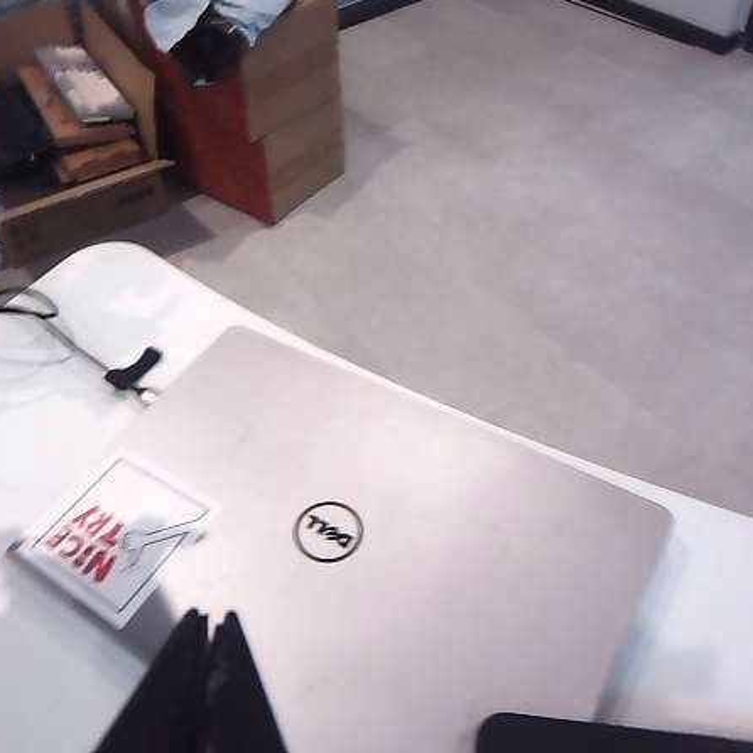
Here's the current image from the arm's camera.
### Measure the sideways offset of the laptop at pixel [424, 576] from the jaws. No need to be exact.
80 mm to the right.

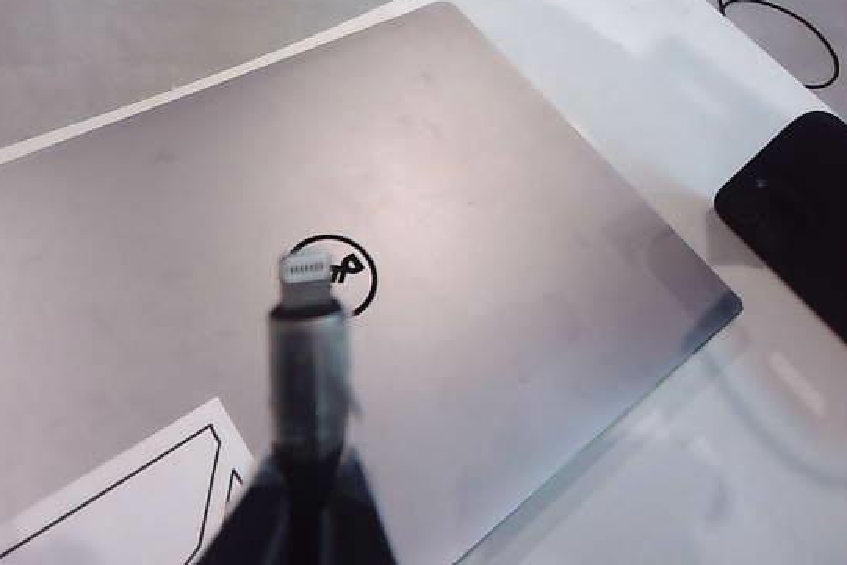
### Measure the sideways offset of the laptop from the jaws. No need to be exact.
107 mm to the left.

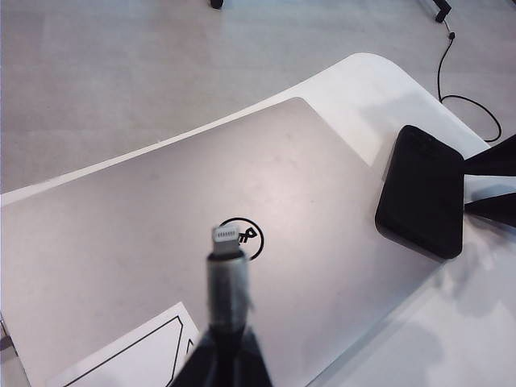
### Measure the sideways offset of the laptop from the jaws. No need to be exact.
108 mm to the left.

